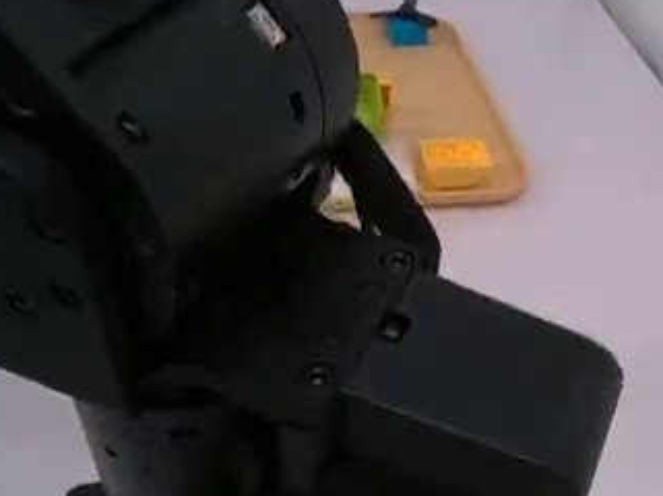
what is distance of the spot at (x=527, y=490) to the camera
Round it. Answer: Approximately 14cm.
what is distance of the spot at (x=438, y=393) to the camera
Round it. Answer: Approximately 15cm.
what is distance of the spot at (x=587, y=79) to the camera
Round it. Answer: Approximately 73cm.
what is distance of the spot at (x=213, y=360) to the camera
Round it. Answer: Approximately 15cm.
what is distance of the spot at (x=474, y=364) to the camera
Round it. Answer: Approximately 15cm.
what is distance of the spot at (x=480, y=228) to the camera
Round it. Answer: Approximately 56cm.
